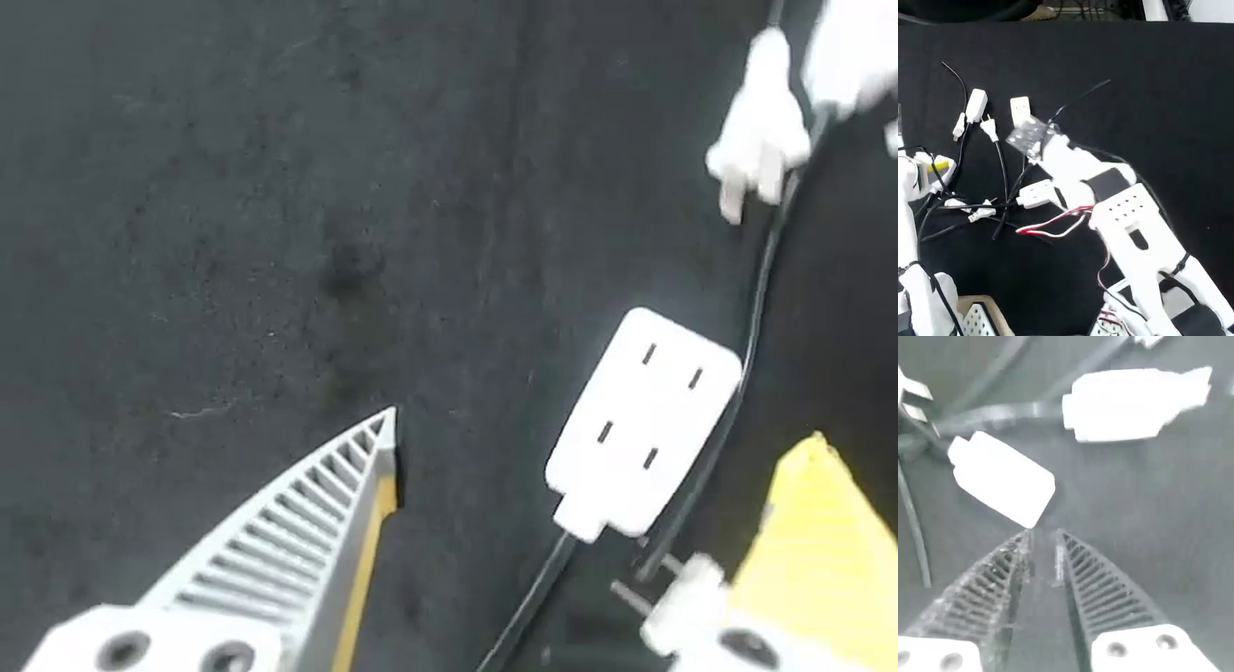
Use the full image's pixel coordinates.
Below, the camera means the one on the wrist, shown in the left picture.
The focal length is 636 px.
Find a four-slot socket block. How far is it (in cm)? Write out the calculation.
Position in the image: (645, 421)
Opposite edges: (577, 537), (693, 332)
Apparent size = sqrt((693 - 577)^2 + (537 - 332)^2) = 236 px
Real size: about 6.0 cm
Depth = focal length * real size / apparent size = 636 * 6.0 / 236 = 16.2 cm
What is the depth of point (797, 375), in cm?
16.8
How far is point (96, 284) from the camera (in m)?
0.202
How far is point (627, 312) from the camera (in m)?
0.177
